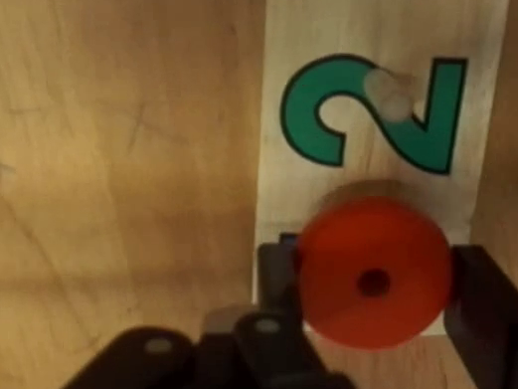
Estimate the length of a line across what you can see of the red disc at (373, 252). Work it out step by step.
Physical size ≈ 3.5 cm
Edge pixels: (372, 196), (377, 348)
Apparent size = √((377 − 372)² + (348 − 196)²) = 152 px
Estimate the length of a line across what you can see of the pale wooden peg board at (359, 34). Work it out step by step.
Physical size ≈ 5.6 cm
Edge pixels: (265, 30), (501, 42)
Apparent size = √((501 − 265)² + (42 − 30)²) = 236 px
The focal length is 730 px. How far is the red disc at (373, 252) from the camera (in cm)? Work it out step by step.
Distance from the camera = focal length × physical size ÷ apparent size = 730 × 3.5 ÷ 152 = 16.8 cm
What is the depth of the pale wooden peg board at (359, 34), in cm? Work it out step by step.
Distance from the camera = focal length × physical size ÷ apparent size = 730 × 5.6 ÷ 236 = 17.3 cm
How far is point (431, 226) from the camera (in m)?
0.165
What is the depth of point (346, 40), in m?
0.175
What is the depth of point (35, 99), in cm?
18.1
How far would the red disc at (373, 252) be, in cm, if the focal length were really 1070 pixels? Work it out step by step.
Distance from the camera = focal length × physical size ÷ apparent size = 1070 × 3.5 ÷ 152 = 24.6 cm
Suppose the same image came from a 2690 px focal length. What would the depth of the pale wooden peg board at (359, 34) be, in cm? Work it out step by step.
Distance from the camera = focal length × physical size ÷ apparent size = 2690 × 5.6 ÷ 236 = 63.8 cm
